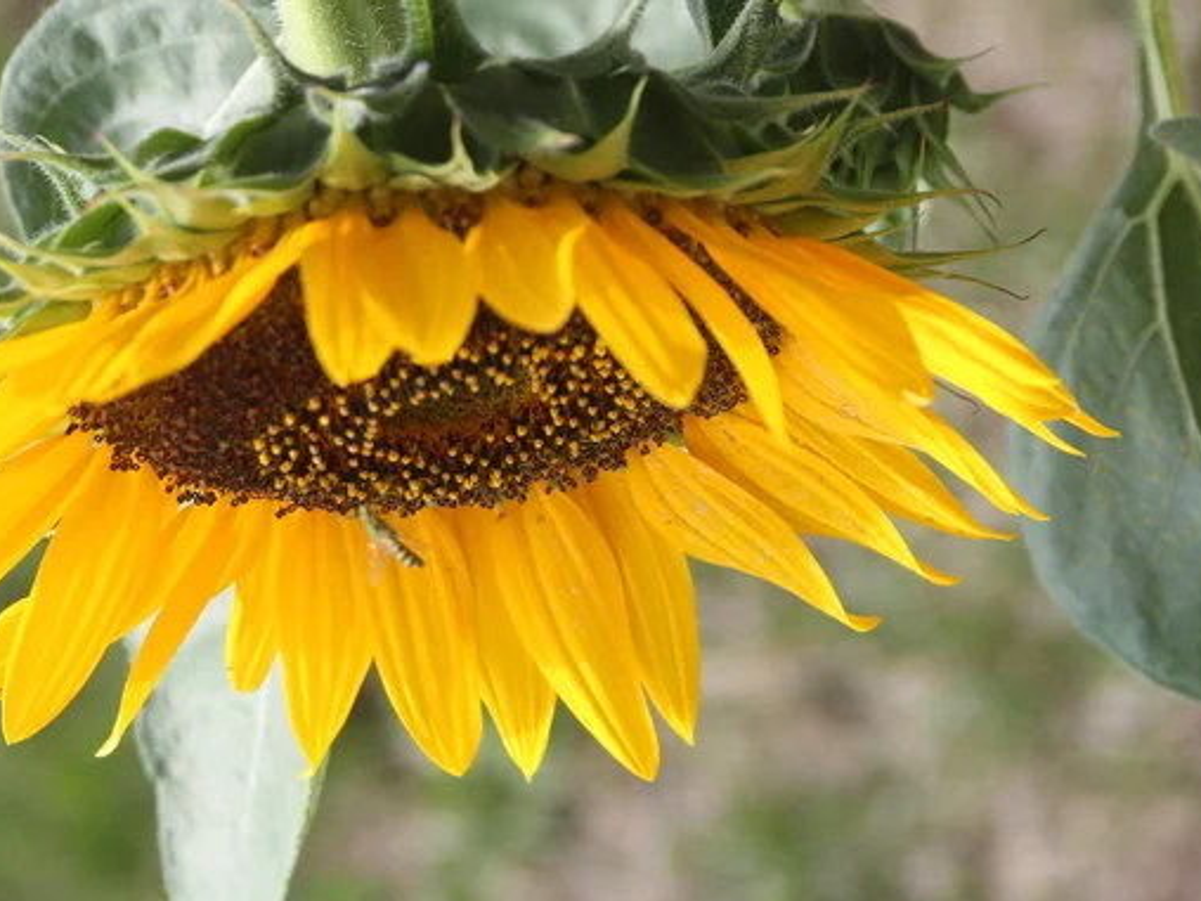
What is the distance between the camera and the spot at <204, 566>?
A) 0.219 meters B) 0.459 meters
B
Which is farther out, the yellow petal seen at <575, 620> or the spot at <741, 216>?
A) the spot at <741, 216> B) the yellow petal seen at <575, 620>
B
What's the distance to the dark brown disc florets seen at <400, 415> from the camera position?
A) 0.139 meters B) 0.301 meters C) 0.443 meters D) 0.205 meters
C
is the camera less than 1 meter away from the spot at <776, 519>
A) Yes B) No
A
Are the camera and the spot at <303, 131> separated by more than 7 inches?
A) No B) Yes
B
